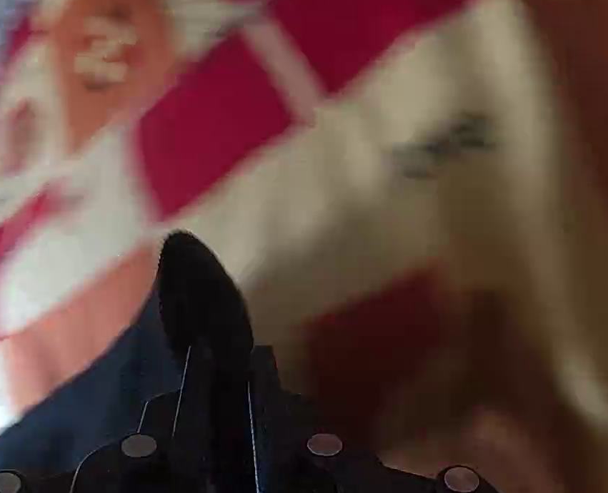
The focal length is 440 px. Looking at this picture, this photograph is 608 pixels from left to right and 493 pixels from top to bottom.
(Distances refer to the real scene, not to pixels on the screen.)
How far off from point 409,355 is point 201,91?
0.641 feet

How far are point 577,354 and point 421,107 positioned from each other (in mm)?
128

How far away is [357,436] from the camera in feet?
0.55

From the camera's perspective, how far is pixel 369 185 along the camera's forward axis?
210 mm

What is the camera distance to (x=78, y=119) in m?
0.59

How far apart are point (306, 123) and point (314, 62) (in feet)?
0.11

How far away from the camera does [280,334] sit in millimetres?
216

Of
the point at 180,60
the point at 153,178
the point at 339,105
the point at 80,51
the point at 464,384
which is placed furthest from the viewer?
the point at 80,51

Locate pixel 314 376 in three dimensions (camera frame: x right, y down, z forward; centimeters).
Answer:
(0.6, 5.9, 19.5)

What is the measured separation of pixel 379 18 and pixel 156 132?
162 millimetres

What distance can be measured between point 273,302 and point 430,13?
167 mm

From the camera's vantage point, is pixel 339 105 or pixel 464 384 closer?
pixel 464 384

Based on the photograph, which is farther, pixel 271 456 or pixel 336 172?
pixel 336 172

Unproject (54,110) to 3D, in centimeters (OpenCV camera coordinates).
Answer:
(-40.9, -23.2, 62.7)

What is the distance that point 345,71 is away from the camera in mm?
216

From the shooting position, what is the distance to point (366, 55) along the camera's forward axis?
0.21 meters

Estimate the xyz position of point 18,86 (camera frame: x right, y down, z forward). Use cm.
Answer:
(-54.5, -32.3, 69.1)

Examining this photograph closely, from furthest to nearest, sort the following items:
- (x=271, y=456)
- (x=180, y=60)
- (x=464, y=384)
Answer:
(x=180, y=60)
(x=464, y=384)
(x=271, y=456)

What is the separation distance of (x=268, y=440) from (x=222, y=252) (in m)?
0.18

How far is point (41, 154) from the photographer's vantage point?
0.62 m

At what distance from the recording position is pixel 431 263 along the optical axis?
0.595 feet

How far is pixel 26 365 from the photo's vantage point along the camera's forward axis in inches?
13.05

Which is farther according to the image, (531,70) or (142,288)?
(142,288)
